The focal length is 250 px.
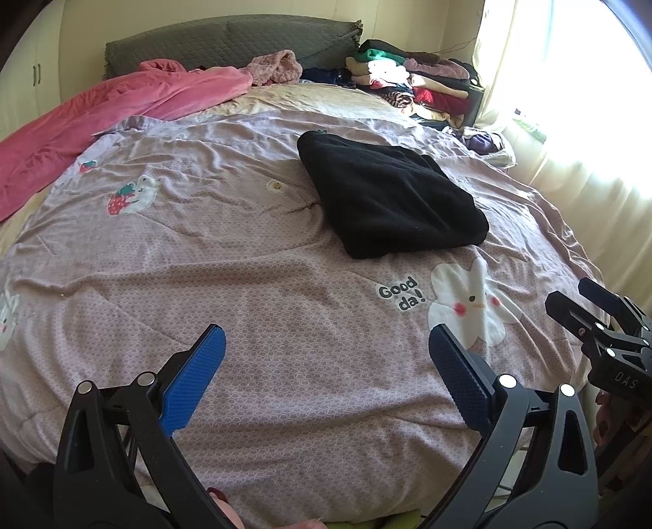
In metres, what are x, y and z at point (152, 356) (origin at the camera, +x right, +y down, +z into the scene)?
(-0.128, 0.072, 0.142)

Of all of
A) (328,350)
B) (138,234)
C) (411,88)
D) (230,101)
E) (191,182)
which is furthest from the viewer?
(411,88)

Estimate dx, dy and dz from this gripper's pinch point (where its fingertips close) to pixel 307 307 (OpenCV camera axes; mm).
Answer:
(-14, 4, 65)

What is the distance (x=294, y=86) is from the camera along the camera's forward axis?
50.09 inches

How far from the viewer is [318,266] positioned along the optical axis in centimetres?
22.0

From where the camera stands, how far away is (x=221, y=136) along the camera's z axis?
0.424 metres

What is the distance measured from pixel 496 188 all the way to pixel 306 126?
450 mm

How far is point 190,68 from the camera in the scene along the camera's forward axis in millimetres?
1299

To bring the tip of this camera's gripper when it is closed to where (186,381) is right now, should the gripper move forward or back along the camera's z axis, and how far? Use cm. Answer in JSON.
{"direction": "back", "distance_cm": 6.1}

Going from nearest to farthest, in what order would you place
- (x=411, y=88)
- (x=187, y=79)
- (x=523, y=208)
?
(x=523, y=208) → (x=187, y=79) → (x=411, y=88)

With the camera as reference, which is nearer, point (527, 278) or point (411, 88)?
point (527, 278)

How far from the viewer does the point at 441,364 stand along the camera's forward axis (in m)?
0.091

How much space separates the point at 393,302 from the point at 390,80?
1.761 metres

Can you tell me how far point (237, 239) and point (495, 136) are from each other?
6.010ft

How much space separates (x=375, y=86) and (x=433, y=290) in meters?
1.714

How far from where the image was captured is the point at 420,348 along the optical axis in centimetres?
18.5

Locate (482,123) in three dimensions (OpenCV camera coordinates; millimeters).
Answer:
(1176, -1015, 1407)

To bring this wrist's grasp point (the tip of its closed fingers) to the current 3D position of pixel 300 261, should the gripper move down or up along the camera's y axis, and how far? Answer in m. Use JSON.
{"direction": "up", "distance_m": 0.033}

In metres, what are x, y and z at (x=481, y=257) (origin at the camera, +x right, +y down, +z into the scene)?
(0.186, -0.002, 0.260)

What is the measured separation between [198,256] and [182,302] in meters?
0.055

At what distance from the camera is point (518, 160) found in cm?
129.8

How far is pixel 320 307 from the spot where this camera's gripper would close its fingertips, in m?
0.068

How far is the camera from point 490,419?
0.051 m

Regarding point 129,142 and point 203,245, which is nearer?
point 203,245

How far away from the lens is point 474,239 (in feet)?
0.884

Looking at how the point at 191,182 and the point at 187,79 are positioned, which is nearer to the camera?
the point at 191,182

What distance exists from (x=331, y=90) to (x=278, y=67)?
17.60 inches
